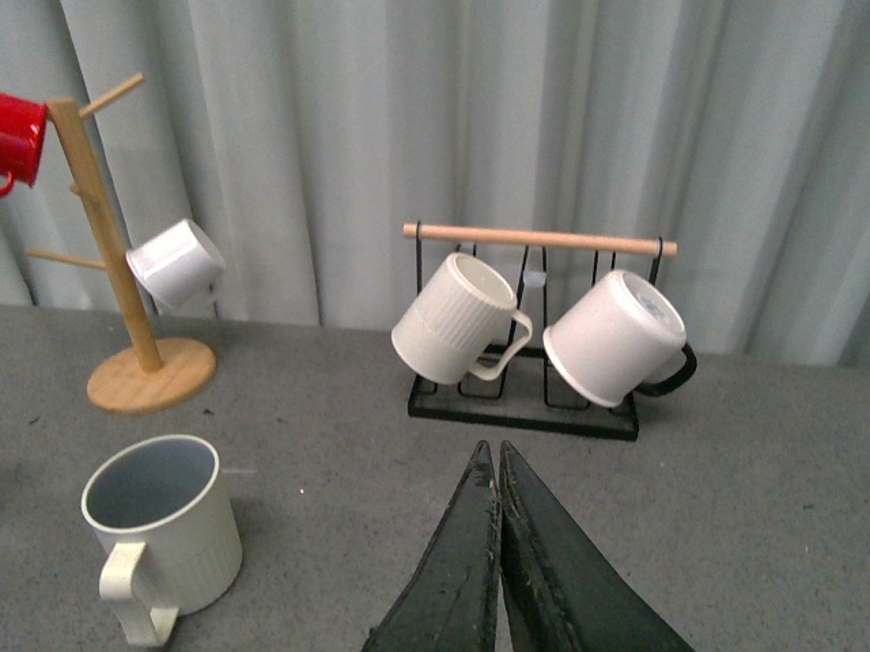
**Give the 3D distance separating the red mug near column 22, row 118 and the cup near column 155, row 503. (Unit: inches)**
about 12.5 in

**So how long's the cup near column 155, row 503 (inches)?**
about 4.5 in

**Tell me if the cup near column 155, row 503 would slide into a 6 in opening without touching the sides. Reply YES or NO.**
YES

